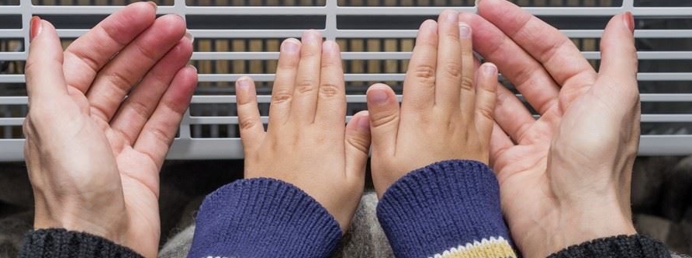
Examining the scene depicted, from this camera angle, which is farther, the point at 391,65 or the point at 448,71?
the point at 391,65

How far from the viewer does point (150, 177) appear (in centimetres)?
64

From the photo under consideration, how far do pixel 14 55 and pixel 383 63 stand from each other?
350mm

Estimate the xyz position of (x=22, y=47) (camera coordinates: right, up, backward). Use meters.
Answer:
(-0.34, 0.09, -0.71)

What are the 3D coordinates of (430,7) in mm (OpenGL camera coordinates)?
(74, 105, -573)

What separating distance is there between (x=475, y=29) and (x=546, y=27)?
0.21ft

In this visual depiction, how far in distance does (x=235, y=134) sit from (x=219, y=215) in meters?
0.13

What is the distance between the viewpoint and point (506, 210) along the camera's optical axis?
24.8 inches

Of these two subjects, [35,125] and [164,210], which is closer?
[35,125]

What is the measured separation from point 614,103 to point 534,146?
0.09 m

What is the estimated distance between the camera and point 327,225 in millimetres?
596

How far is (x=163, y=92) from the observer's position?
619 mm

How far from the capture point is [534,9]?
1.90 ft

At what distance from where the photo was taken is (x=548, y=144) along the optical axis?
2.06 feet

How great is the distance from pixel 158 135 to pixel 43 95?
4.3 inches

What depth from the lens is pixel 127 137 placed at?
65cm

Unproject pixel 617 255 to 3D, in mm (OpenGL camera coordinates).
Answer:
(219, -102, -532)

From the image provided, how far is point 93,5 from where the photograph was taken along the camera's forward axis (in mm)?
671

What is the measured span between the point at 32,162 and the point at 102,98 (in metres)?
0.09

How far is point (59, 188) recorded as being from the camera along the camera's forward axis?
1.79ft

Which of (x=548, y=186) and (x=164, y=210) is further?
(x=164, y=210)
